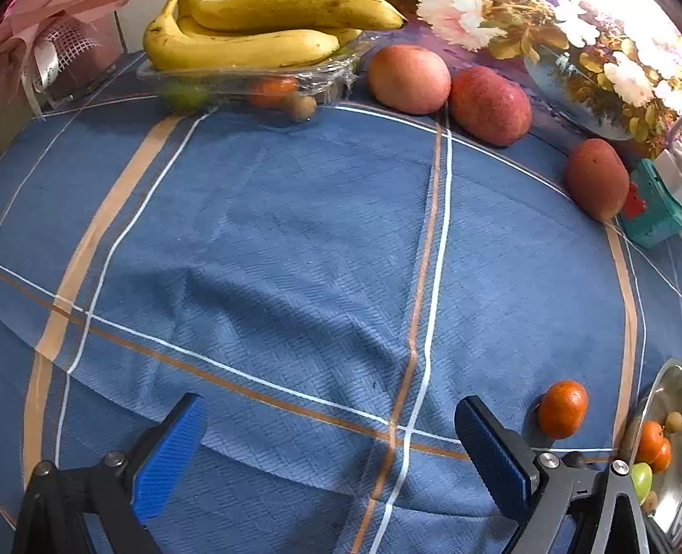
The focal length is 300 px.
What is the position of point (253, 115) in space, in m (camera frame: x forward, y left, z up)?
(0.212, 0.069, 0.135)

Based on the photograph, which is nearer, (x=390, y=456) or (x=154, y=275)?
(x=390, y=456)

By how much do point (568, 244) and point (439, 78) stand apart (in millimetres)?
173

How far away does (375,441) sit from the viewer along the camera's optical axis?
130 millimetres

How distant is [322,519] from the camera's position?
0.111 m

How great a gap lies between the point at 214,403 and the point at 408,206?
16.3cm

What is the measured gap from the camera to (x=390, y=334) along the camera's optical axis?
153 mm

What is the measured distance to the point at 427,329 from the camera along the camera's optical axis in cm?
15.7

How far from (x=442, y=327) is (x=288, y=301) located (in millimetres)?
86

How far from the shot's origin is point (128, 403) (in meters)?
0.121

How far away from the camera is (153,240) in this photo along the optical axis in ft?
0.526

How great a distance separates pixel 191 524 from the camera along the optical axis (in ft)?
0.327

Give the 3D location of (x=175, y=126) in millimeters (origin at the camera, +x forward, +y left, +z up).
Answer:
(204, 139, 134)

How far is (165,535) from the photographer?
0.304 feet

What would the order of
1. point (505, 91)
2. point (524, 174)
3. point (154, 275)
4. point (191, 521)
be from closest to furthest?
point (191, 521)
point (154, 275)
point (505, 91)
point (524, 174)

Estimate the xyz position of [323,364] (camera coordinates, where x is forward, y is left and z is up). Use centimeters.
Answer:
(14.4, 0.9, -4.4)

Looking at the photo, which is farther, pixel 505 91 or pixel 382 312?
pixel 505 91

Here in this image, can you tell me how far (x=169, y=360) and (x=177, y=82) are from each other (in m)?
0.216

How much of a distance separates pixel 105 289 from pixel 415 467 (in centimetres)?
21.0

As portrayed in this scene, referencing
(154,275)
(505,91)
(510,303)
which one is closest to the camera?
(154,275)

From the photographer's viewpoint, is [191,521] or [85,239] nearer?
[191,521]

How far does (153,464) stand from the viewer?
5.7 centimetres

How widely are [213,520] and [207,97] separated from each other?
11.77 inches
